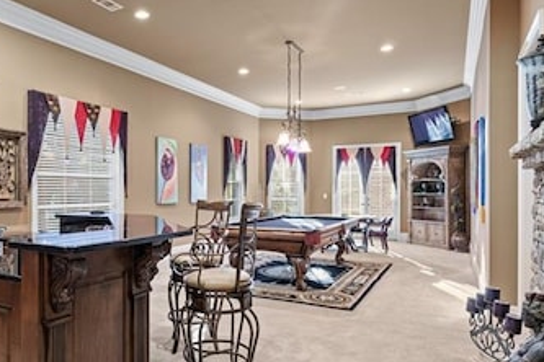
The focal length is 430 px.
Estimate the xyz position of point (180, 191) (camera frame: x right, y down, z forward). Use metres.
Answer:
(-1.72, 0.20, 7.76)

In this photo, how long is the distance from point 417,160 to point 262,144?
3.69 metres

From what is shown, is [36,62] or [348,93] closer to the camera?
[36,62]

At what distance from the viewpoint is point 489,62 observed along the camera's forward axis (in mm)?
4665

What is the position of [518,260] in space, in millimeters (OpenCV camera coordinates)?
(2216, 734, 4340)

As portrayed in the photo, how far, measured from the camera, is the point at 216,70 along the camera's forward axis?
7.74 meters

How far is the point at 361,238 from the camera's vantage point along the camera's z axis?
10.2m

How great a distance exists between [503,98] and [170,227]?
3527 mm

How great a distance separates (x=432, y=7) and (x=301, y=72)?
115 inches

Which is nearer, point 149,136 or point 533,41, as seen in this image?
point 533,41

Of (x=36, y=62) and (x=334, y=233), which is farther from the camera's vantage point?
(x=334, y=233)

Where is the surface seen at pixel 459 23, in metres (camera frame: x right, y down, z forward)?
(2.36, -2.03, 6.04)

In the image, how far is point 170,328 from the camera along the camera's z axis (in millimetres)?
3971

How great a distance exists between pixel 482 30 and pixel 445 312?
334cm

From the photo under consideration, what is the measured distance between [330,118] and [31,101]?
8.14 meters

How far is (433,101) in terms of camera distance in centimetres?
1036

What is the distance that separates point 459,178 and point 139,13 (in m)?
7.41

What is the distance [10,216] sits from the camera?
182 inches

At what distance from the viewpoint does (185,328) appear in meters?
2.90

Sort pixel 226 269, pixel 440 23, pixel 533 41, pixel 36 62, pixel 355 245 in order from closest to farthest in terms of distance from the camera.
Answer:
pixel 226 269 → pixel 533 41 → pixel 36 62 → pixel 440 23 → pixel 355 245

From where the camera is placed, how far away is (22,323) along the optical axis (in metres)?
1.71

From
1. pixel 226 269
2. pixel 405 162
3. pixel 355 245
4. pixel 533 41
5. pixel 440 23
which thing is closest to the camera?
pixel 226 269

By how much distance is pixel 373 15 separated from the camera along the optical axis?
220 inches
